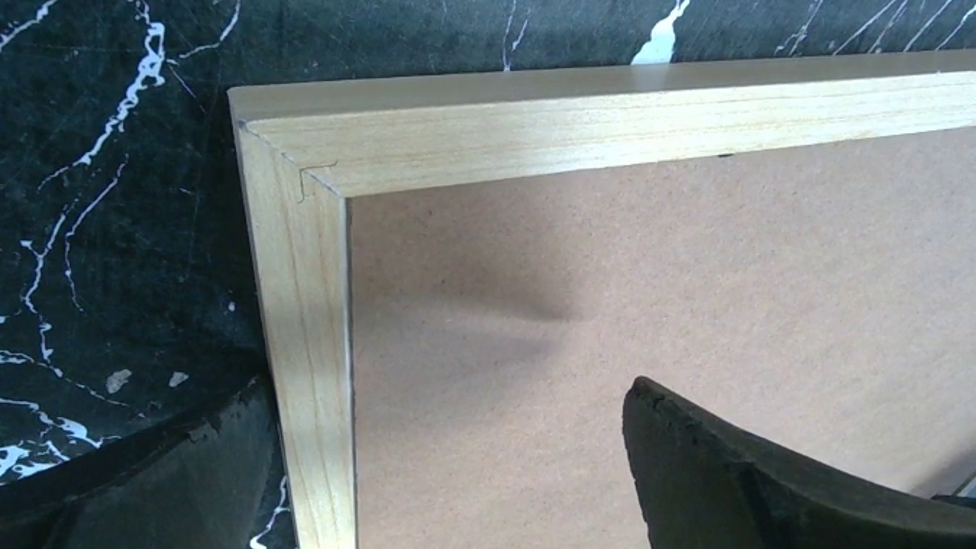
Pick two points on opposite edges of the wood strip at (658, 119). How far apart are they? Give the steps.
Real size: about 1.9 cm
Endpoints: (656, 66), (661, 159)
Size in the image = sqrt((661 - 656)^2 + (159 - 66)^2) = 93 px
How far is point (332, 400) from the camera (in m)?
0.147
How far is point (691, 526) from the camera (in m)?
0.106
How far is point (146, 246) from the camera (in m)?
0.117
